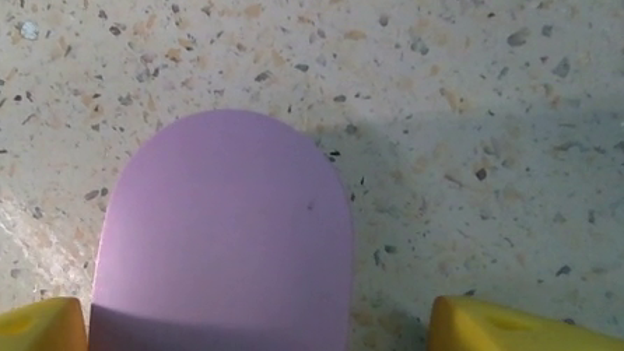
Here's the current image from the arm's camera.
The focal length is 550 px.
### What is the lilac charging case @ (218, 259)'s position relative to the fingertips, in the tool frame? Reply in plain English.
0.6 centimetres to the left, 1.7 centimetres up and 0.3 centimetres back, relative to the hand.

